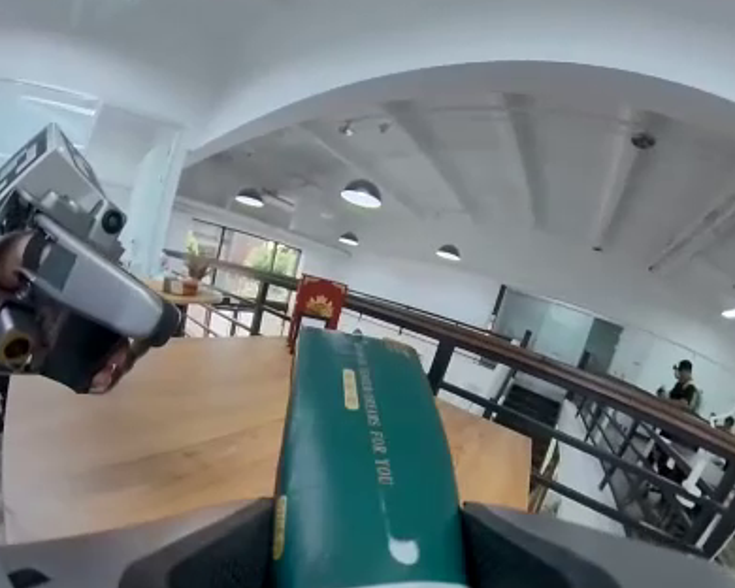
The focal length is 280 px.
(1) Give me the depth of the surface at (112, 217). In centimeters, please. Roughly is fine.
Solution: Close to 19 centimeters.
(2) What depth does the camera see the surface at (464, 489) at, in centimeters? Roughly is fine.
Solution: The depth is 43 centimeters.
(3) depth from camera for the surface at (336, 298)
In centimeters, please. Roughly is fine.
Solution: Roughly 121 centimeters from the viewpoint.
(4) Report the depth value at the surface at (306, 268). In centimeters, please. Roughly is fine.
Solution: Its depth is about 855 centimeters.
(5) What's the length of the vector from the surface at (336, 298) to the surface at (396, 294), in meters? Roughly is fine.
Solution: Roughly 7.03 meters.
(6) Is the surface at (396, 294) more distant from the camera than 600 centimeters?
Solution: Yep.
